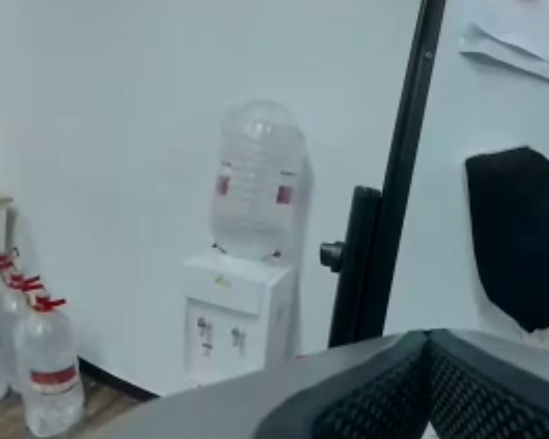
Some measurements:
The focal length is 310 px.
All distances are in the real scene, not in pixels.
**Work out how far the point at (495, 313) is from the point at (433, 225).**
90 millimeters

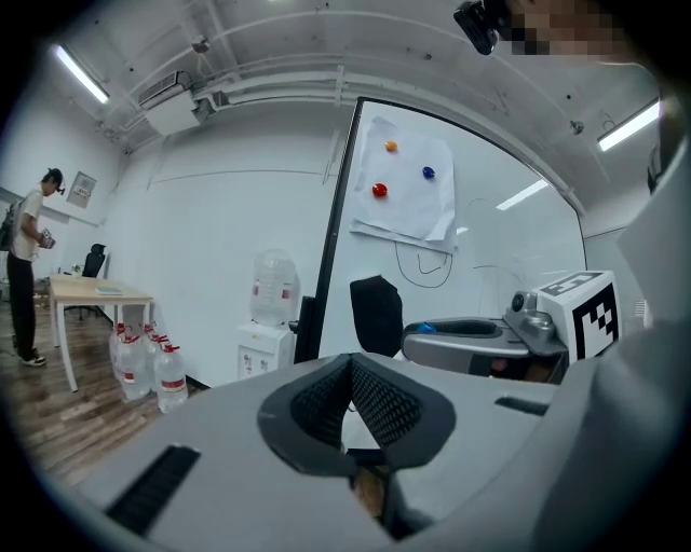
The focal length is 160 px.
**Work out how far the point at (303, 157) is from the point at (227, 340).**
1716 millimeters

